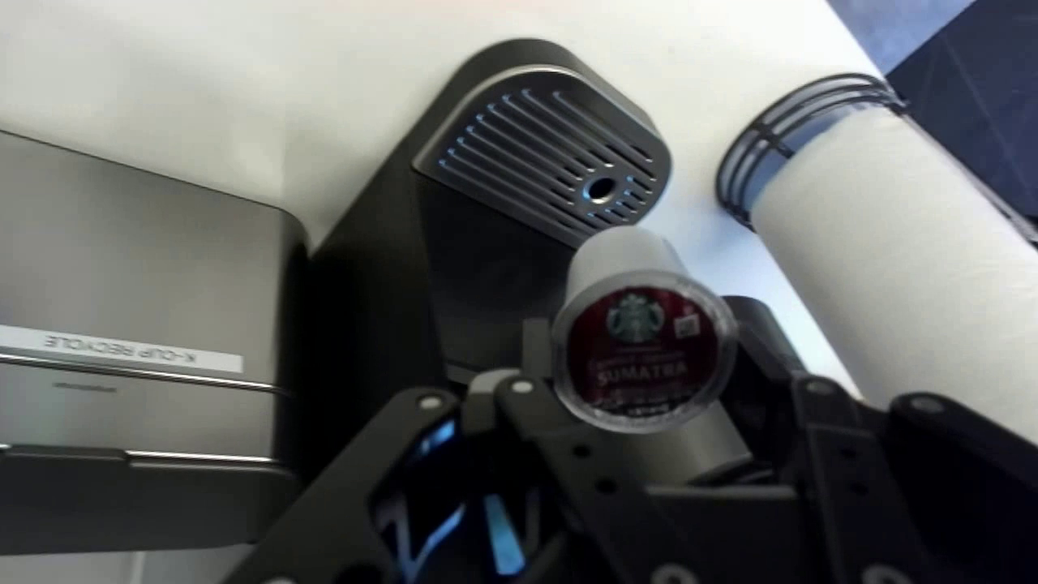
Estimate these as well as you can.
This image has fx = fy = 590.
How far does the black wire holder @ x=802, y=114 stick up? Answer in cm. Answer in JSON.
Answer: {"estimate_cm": 2.1}
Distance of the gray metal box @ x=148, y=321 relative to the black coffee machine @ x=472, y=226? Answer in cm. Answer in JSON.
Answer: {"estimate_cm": 21.7}
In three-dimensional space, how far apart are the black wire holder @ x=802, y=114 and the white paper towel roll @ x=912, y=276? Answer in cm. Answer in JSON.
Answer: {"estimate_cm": 16.7}
